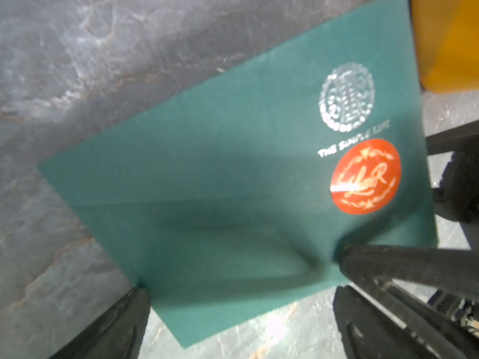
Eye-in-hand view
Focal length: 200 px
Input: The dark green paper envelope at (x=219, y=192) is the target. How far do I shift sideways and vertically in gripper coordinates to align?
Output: Left 9 mm / up 46 mm.
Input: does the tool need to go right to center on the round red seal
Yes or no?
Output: Yes.
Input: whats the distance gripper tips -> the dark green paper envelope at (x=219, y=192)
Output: 48 mm.
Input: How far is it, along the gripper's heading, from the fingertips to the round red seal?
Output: 19 mm.
